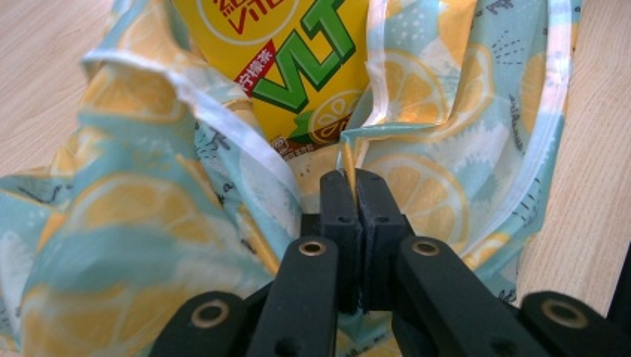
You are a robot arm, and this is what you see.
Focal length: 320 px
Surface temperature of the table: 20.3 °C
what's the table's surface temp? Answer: 20.3 °C
Please compare the carton at (289, 67) and pixel (432, 173) and say which is nearer to the camera. Use a full sentence. Answer: Between the carton at (289, 67) and pixel (432, 173), the one more in the foreground is pixel (432, 173).
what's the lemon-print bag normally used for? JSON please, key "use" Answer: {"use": "carrying and holding items"}
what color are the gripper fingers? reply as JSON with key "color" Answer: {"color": "black"}
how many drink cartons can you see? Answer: Just one
So which is further, the bag at (448, 185) or pixel (277, 79)? Use a full sentence. Answer: In this photo, of the bag at (448, 185) and pixel (277, 79), the more distant one is pixel (277, 79).
